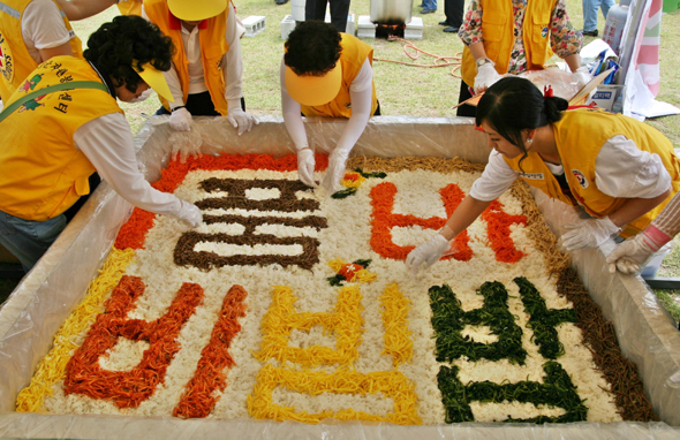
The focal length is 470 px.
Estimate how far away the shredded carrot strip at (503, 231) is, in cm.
257.0
